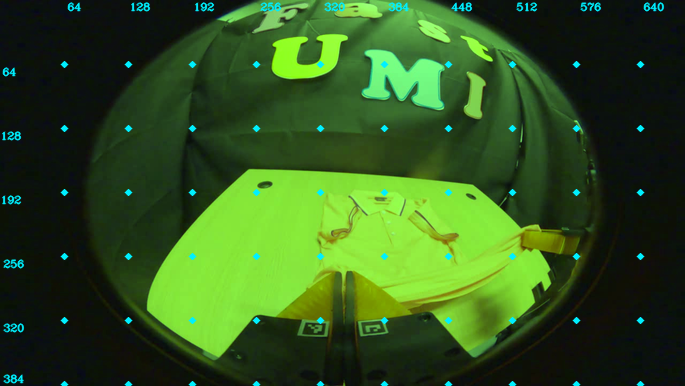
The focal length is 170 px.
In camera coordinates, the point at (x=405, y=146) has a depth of 69.1 centimetres.
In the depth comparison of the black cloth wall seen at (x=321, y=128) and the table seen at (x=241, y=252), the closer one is the table.
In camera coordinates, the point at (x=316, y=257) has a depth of 33.8 centimetres.
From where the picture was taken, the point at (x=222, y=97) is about 54.9 centimetres away.
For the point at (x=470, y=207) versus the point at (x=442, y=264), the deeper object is the point at (x=470, y=207).
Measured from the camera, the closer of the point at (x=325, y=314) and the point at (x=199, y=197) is the point at (x=325, y=314).
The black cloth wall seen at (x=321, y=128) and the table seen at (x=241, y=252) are 59.5 centimetres apart.
